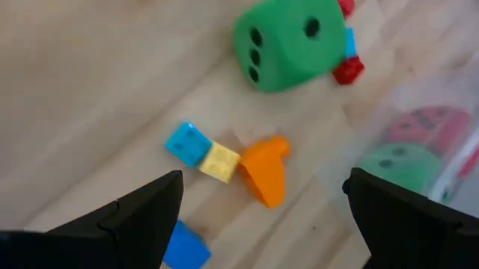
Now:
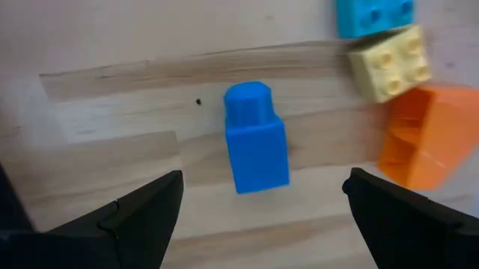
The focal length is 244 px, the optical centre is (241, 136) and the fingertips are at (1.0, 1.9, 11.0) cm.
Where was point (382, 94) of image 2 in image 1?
[223, 179]
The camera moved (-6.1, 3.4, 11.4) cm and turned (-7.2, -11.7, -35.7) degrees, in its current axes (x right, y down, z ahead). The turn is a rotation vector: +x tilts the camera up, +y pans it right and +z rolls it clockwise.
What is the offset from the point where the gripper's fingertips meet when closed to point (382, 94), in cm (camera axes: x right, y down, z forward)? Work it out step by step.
Same point in image 1: (223, 179)
Lens distortion: small
With the camera's turn undone = (223, 179) rotated by (7.2, 11.7, 35.7) degrees = (258, 146)
Shift in x = 258 - 382 = -124 px
Pixels from centre = 258 - 241 = 17 px
Depth = (focal length × move right - pixels from centre × move ahead) / shift = (244 × (-6.1) - 17 × 11.4) / (-124) = (-1488.4 - 193.8) / (-124) = -1682.2 / (-124) = 13.6 cm
Right of the camera = (x - centre x) × depth / focal length = (382 - 241) × 13.6 / 244 = 7.9 cm
Down from the camera = (y - centre y) × depth / focal length = (94 - 136) × 13.6 / 244 = -2.3 cm
From the fingertips = (right, down, depth) - fingertips = (7.9, -2.3, 13.6) - (1.0, 1.9, 11.0) = (6.9, -4.2, 2.6) cm
Between the fingers? no
